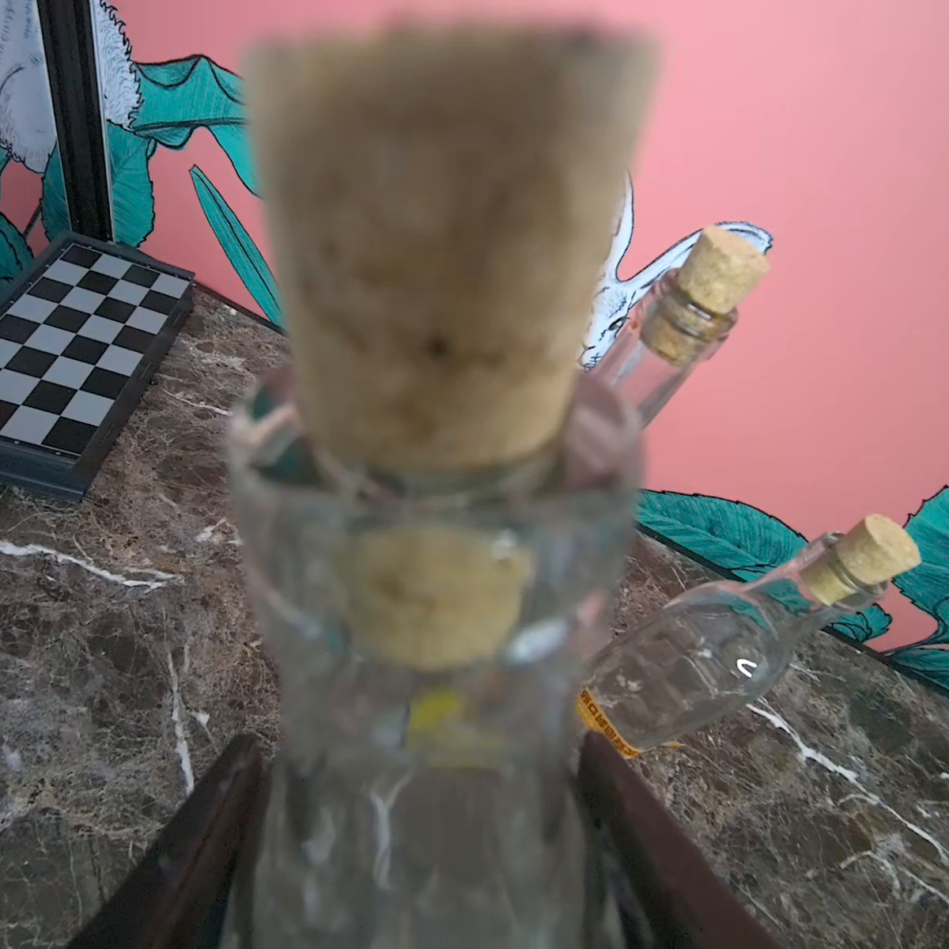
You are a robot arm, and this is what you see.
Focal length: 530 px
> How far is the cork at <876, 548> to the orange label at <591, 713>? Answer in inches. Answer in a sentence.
A straight line from the cork at <876, 548> to the orange label at <591, 713> would be 6.9 inches long.
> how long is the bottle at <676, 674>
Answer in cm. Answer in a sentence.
At its longest, the bottle at <676, 674> measures roughly 18.6 centimetres.
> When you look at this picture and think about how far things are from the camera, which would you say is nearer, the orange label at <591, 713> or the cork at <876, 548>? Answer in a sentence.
Of the two, the orange label at <591, 713> and the cork at <876, 548>, the one nearest the camera is the cork.
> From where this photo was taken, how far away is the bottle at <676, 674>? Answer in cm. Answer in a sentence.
The depth of the bottle at <676, 674> is 27.0 centimetres.
